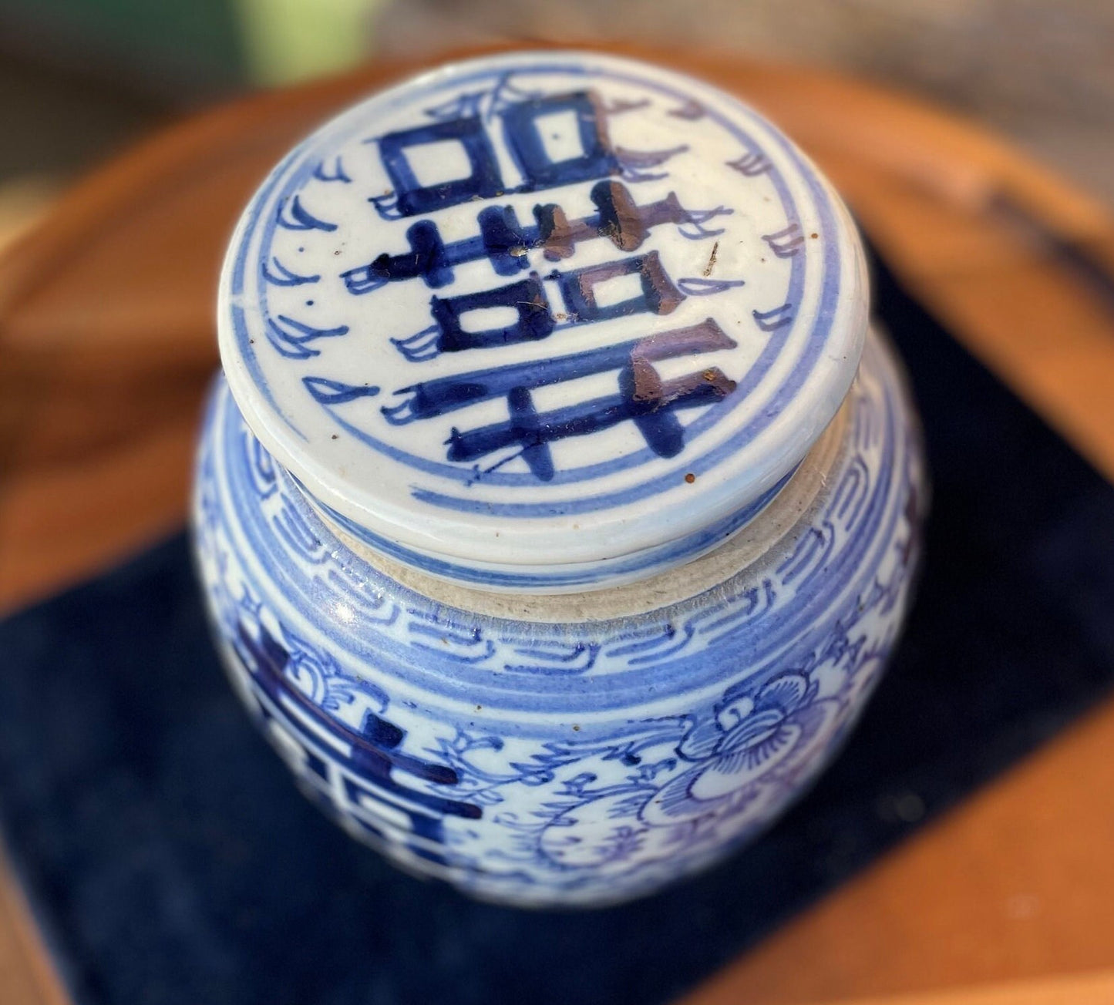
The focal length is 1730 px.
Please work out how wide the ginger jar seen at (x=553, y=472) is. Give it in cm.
14.8 cm
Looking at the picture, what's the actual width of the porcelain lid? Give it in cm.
11.0 cm
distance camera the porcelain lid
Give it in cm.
29.7 cm
